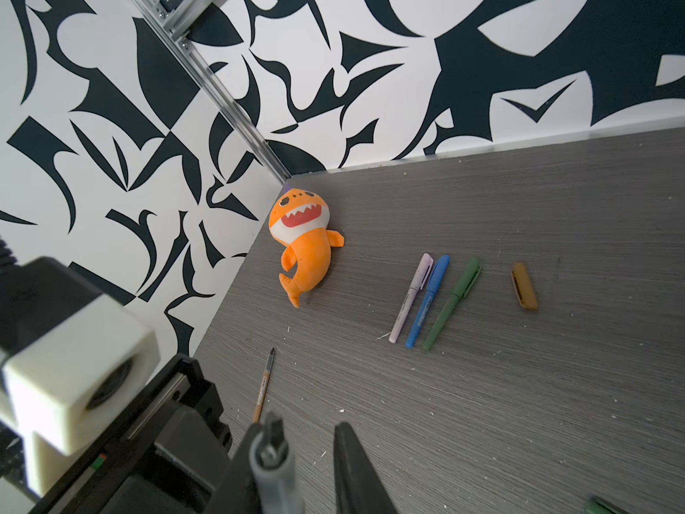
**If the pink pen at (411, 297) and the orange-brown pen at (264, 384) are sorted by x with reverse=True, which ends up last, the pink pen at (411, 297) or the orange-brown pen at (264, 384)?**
the orange-brown pen

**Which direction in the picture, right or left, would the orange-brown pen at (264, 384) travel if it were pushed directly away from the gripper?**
left

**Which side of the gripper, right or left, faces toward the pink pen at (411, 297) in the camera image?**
right

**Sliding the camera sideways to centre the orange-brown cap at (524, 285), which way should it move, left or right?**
right

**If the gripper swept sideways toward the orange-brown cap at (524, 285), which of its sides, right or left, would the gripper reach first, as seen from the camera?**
left

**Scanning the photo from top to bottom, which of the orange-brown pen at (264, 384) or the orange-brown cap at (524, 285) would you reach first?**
the orange-brown cap

